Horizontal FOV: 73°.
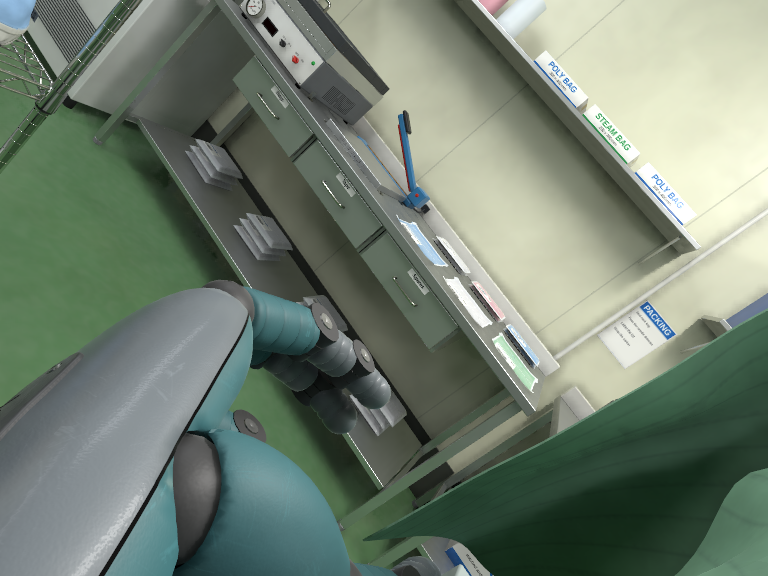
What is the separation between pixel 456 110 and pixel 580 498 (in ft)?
7.862

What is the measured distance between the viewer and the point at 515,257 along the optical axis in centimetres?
234.5

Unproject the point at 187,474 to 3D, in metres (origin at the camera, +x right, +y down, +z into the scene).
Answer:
(-0.033, 0.032, 0.088)

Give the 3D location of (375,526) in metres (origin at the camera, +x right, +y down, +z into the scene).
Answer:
(-0.034, 0.955, 2.089)

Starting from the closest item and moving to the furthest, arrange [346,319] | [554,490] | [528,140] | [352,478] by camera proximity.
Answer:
[554,490], [352,478], [528,140], [346,319]

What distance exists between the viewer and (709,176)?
209.1 centimetres

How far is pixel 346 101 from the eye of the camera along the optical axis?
7.469 ft

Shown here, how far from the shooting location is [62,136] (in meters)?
2.129

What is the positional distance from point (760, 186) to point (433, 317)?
1416mm

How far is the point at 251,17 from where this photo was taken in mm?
2073

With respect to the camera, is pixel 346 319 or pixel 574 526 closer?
pixel 574 526

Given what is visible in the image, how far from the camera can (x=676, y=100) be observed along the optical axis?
213.0 cm

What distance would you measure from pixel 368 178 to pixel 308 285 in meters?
0.828

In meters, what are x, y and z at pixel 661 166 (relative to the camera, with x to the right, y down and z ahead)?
(1.142, -0.500, 2.148)

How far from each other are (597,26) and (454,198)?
0.934 m

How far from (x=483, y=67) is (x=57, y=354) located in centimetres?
204.3

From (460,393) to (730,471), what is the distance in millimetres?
2275

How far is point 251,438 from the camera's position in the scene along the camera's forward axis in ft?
0.335

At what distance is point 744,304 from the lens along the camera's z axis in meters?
2.051

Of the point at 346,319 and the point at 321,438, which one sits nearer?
the point at 321,438

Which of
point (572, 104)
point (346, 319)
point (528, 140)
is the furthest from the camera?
point (346, 319)

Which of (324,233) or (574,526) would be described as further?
(324,233)

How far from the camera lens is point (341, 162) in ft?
6.086
